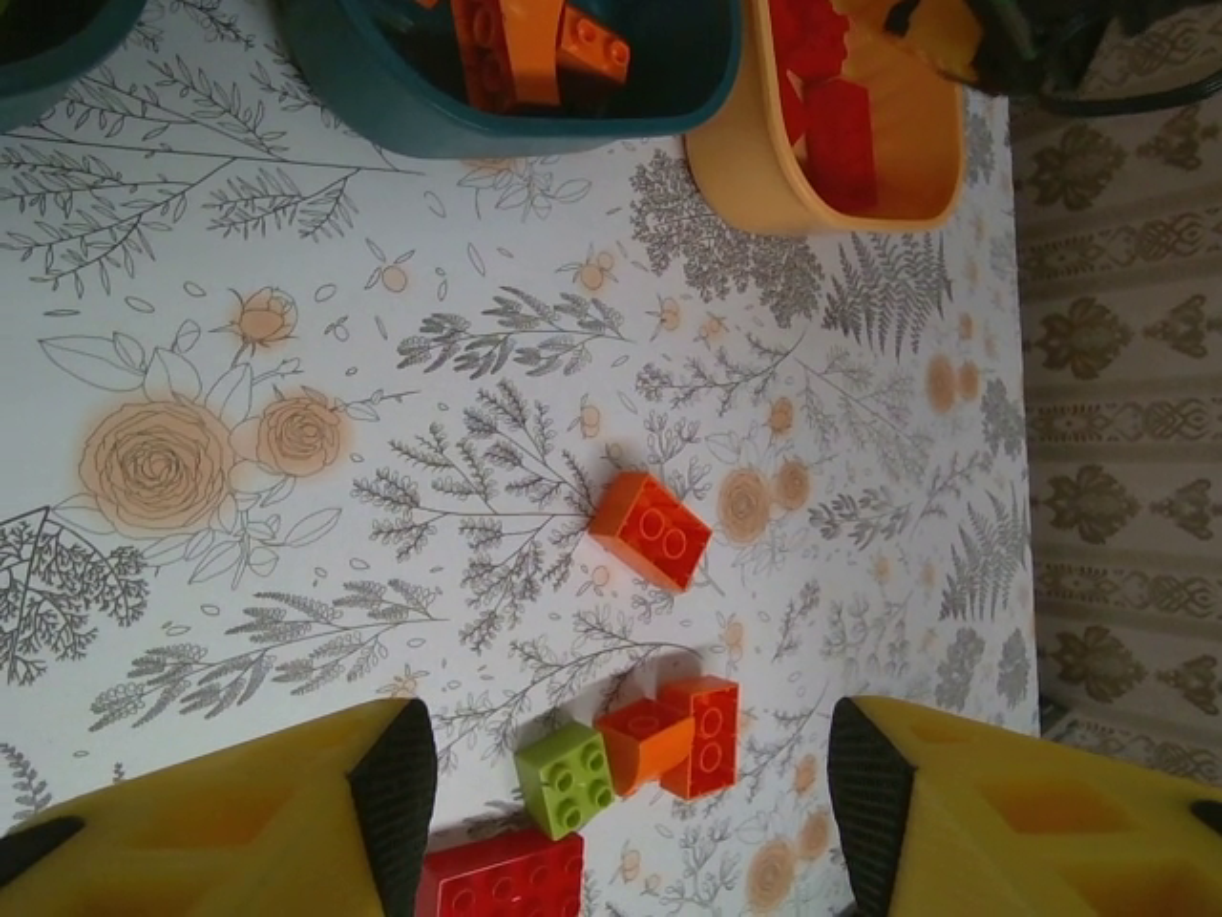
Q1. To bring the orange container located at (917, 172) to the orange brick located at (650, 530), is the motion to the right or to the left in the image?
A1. Left.

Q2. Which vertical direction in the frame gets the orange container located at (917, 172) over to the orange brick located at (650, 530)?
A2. Down.

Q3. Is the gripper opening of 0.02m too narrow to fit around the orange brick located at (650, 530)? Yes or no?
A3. Yes.

